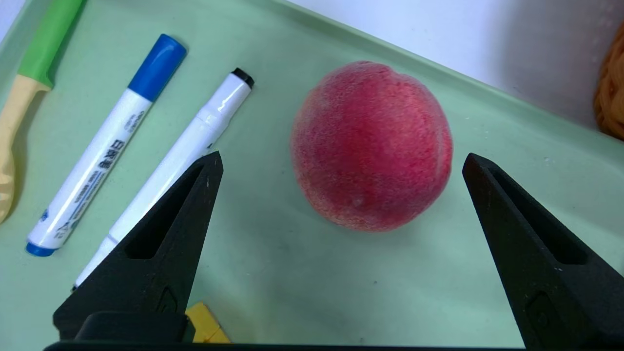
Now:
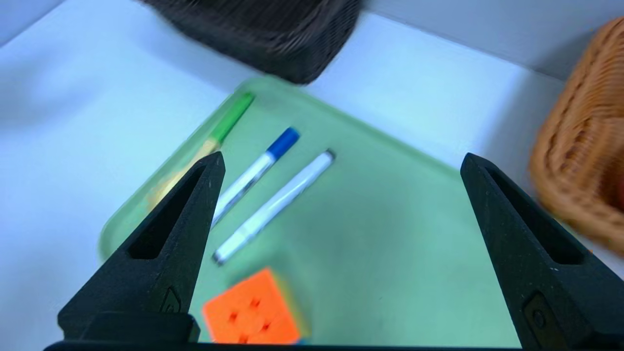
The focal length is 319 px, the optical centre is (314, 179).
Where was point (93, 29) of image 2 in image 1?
out of view
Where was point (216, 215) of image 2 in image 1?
[66, 217]
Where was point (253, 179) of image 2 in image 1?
[118, 140]
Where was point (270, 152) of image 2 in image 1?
[134, 90]
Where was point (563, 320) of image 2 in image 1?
on the gripper
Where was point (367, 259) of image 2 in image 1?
[326, 247]
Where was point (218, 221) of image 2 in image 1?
[76, 222]
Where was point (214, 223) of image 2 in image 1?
[68, 228]
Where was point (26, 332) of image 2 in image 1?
out of view
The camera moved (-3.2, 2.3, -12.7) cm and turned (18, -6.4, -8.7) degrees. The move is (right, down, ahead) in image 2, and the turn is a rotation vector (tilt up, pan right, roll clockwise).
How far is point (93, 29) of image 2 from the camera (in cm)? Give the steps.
Match in image 1: out of view, so can't triangulate
Depth by eye ≈ 50.0 cm
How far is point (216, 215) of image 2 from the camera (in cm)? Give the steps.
Match in image 1: (66, 217)
Lens distortion: small
With the camera's turn undone = (66, 217) rotated by (-18, 6.4, 8.7) degrees = (94, 282)
Shift in x = 94 - 216 = -122 px
Pixels from centre = 94 - 314 = -220 px
Depth = (focal length × move right - pixels from centre × move ahead) / shift = (319 × (-3.2) - (-220) × (-12.7)) / (-122) = (-1020.8 - 2794) / (-122) = -3814.8 / (-122) = 31.3 cm
